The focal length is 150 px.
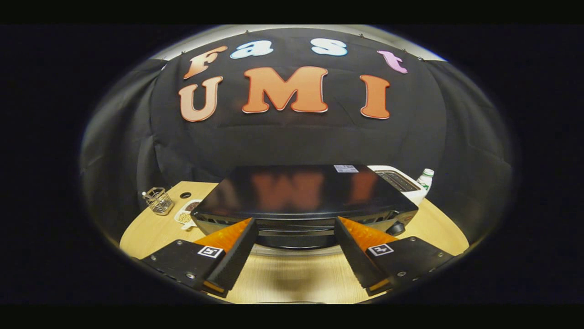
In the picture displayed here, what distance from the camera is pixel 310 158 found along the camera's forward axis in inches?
27.98

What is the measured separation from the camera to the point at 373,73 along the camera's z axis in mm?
504

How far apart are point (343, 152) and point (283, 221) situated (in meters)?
0.59

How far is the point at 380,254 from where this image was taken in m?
0.07

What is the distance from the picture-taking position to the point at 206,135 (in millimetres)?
661

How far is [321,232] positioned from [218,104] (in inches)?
29.17

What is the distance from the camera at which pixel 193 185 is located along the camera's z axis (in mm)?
702

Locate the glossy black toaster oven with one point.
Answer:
(303,196)

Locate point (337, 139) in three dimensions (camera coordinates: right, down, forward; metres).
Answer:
(0.193, -0.165, 0.665)

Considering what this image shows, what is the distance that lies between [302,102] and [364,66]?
15.63 inches

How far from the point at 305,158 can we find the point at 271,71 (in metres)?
0.51

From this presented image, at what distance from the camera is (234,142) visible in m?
0.68

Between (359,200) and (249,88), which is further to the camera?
(249,88)

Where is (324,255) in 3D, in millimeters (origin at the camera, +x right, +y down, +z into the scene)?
(71, 239, 309)

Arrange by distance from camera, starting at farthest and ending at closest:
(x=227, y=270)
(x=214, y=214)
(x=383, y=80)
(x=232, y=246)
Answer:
(x=383, y=80) > (x=214, y=214) > (x=232, y=246) > (x=227, y=270)

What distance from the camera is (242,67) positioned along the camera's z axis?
50.7cm

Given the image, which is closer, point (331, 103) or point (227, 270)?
point (227, 270)

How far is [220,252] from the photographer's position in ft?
0.24
